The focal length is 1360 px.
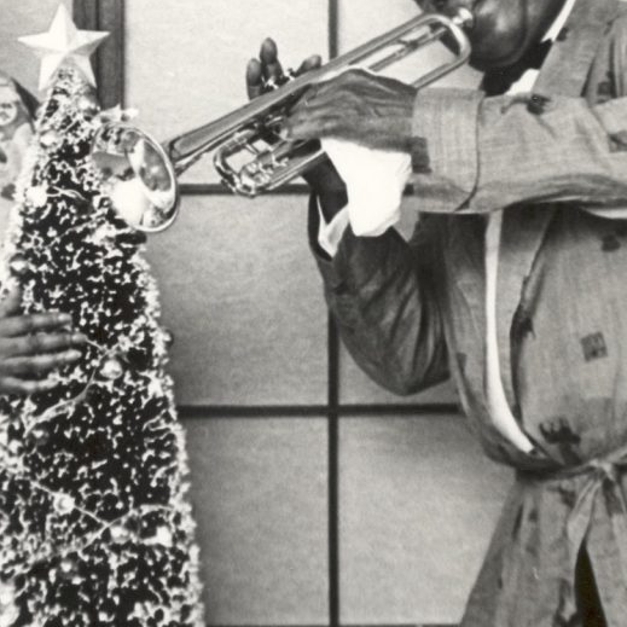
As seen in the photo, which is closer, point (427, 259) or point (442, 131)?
point (442, 131)

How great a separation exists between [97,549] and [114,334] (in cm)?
22

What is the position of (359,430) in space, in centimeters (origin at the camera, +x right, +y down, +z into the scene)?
(6, 15, 180)

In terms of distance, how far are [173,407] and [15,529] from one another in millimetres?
200

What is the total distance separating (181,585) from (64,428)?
204 mm

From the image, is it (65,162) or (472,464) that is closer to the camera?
(65,162)

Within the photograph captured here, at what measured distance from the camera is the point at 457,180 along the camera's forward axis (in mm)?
1311

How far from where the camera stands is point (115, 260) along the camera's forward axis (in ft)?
4.46

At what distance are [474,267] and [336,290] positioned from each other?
0.17 meters

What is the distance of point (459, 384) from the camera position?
155 cm

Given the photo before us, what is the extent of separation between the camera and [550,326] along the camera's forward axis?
1427 millimetres

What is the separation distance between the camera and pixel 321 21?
178cm

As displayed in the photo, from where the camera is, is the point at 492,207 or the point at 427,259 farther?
the point at 427,259

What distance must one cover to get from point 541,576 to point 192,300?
0.59 metres

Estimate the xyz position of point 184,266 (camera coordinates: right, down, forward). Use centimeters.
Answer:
(-17, -6, 177)

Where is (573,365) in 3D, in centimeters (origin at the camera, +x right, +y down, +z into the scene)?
(26, 5, 140)

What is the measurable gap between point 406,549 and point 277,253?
421mm

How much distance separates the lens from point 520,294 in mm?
1449

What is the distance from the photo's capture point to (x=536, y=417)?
143cm

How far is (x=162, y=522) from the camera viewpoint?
1.38 m

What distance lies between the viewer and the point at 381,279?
62.5 inches
